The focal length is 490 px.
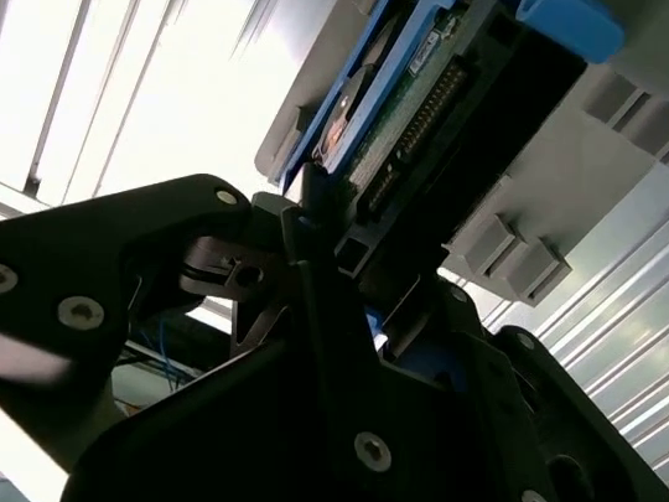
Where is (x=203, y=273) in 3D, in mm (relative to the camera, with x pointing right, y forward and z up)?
(-29, 108, -5)

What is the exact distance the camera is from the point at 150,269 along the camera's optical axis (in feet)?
0.318

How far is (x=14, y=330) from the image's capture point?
0.063m

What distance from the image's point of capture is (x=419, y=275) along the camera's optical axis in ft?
0.417

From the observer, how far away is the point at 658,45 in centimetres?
12.8

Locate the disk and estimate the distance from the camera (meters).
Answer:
[418,117], 0.111 meters

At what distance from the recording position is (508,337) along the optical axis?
12.6 centimetres

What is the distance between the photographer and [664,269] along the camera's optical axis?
340 mm

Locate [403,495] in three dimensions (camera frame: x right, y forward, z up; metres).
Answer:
(0.009, 0.065, -0.032)

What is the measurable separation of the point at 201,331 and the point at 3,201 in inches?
43.91

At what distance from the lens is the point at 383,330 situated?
0.436 feet

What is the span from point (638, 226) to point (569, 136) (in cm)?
9.0

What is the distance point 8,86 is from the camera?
27.0cm

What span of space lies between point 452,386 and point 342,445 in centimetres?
3.7

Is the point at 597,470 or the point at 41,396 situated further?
the point at 597,470

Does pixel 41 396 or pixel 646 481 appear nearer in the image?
pixel 41 396

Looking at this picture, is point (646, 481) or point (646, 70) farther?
point (646, 70)

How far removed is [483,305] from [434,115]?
0.269m
